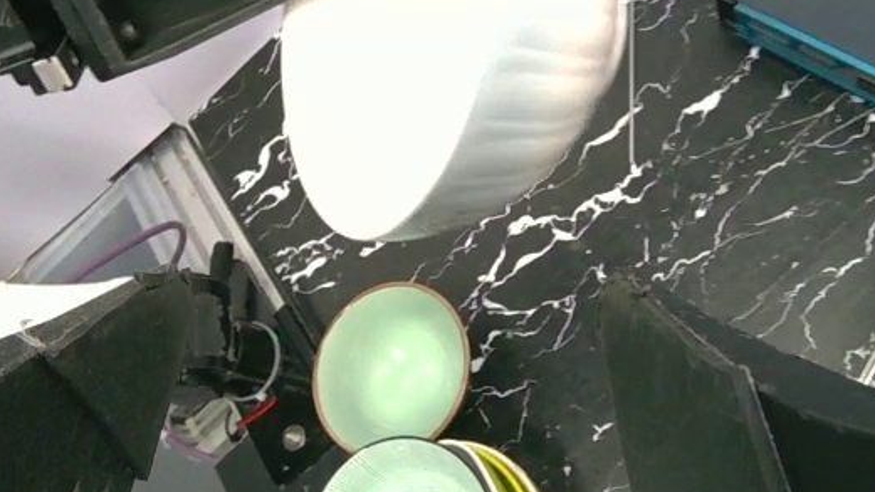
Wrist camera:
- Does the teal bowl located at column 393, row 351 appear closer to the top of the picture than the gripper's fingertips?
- No.
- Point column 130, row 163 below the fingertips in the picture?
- No.
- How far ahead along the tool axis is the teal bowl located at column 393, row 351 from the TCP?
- Approx. 16.9 centimetres.
